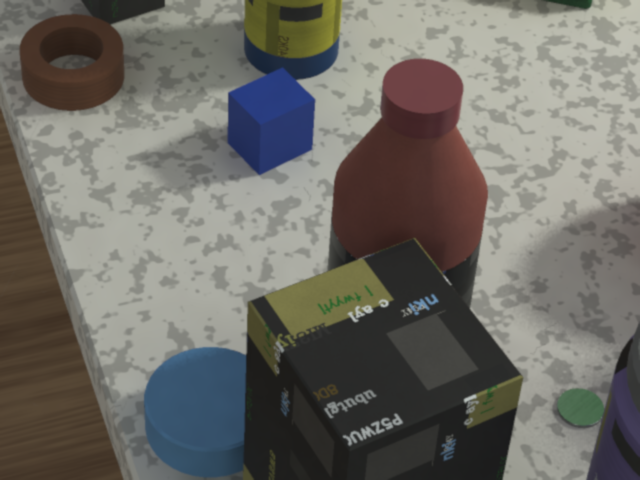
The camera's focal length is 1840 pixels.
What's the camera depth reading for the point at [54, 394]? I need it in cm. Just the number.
176
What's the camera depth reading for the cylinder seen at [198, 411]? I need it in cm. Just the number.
77
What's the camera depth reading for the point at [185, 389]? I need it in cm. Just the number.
78
